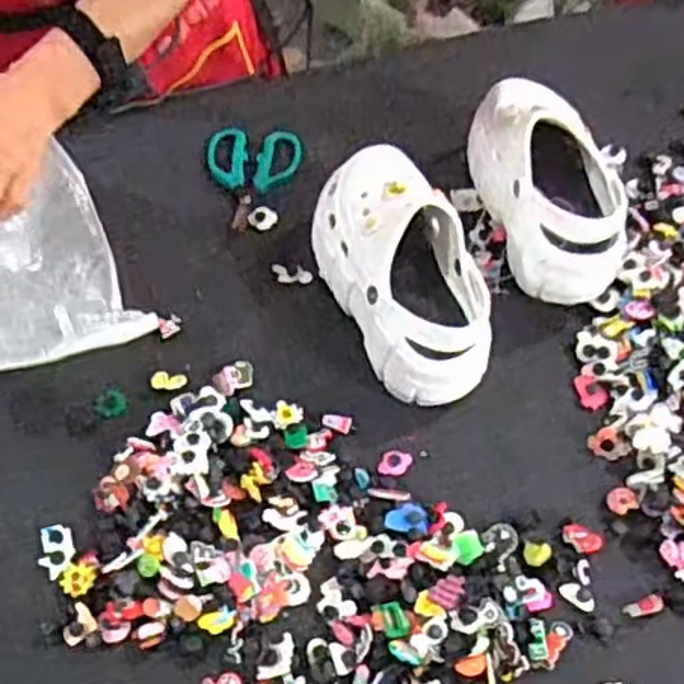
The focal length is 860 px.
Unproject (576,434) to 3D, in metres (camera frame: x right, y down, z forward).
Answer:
(0.201, 0.081, 0.739)

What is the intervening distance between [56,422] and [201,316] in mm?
165

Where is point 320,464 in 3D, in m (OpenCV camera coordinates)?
(-0.018, 0.103, 0.708)

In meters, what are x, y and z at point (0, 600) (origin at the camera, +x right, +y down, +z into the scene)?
(-0.264, 0.200, 0.640)

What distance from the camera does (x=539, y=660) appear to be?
23.93 inches

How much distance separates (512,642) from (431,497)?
0.452 feet

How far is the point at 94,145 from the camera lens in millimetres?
930

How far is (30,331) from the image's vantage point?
2.194ft

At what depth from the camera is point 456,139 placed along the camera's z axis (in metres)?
0.937

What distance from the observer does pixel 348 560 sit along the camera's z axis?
65.8 centimetres

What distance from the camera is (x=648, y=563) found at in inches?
26.04

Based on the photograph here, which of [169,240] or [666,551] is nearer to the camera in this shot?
[666,551]

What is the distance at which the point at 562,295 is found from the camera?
78.2 cm

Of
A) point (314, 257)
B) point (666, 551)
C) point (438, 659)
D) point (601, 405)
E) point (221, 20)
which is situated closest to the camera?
point (438, 659)

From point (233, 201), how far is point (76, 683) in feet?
1.606

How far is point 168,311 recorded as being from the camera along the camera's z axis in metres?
0.803

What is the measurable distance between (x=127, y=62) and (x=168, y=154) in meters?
0.221

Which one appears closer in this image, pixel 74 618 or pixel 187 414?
pixel 74 618

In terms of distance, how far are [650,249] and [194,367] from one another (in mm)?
442

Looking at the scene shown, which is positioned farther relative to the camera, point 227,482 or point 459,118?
point 459,118

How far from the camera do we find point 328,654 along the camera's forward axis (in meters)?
0.611

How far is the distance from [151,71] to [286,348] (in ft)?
1.114

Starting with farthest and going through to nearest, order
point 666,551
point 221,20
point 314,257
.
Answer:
1. point 221,20
2. point 314,257
3. point 666,551
